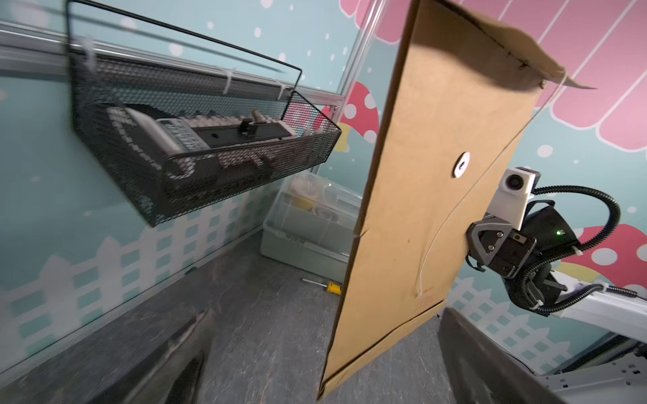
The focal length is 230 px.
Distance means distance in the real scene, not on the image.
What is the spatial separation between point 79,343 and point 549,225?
766 mm

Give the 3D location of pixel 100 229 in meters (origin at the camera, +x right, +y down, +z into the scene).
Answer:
(-0.349, 0.048, 0.348)

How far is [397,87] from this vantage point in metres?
0.13

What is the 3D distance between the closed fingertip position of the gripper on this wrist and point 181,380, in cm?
5.5

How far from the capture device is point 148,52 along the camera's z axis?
0.28 m

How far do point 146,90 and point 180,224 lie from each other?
11.32 inches

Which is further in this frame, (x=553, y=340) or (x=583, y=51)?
(x=553, y=340)

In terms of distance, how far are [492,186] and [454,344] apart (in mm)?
259

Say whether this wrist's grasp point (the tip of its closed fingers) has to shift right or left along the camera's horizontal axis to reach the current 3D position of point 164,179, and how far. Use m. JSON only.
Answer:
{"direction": "left", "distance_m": 0.142}

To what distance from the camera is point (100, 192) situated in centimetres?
32.4

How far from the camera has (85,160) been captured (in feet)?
0.96

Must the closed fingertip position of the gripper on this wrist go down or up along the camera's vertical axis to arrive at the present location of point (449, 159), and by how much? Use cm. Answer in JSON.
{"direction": "up", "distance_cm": 8.0}

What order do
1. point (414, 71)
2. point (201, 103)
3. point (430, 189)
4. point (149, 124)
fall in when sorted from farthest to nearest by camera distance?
point (201, 103)
point (149, 124)
point (430, 189)
point (414, 71)

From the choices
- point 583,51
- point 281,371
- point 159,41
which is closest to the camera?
point 159,41

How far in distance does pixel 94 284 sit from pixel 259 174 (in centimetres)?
34.6

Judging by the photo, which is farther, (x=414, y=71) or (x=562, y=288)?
(x=562, y=288)

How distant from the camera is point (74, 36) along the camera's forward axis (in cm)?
20.7

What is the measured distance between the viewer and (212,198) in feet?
0.88

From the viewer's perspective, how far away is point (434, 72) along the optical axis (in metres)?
0.14

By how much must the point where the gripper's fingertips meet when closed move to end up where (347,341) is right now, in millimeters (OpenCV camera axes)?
(20, 83, 125)

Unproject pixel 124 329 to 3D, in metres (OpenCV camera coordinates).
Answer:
(-0.364, 0.224, 0.405)

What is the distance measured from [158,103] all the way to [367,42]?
2.096 feet

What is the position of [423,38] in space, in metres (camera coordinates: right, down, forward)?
(0.050, -0.076, 0.117)

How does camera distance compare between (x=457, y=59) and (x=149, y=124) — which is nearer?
(x=457, y=59)

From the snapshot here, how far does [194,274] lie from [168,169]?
43.1 cm

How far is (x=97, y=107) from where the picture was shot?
226 mm

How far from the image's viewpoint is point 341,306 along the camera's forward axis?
19.1 cm
